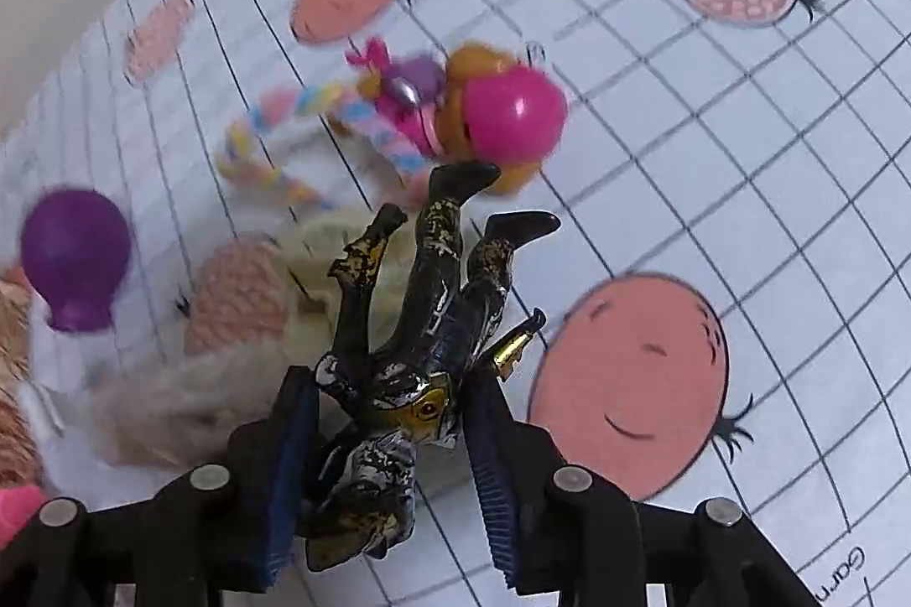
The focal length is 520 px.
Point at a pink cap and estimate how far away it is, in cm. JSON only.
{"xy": [517, 110], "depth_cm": 13.5}
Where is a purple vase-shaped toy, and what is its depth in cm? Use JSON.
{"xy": [74, 235], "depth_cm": 20.3}
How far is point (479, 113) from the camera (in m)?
0.138
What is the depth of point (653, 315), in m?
0.134
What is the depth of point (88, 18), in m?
0.385
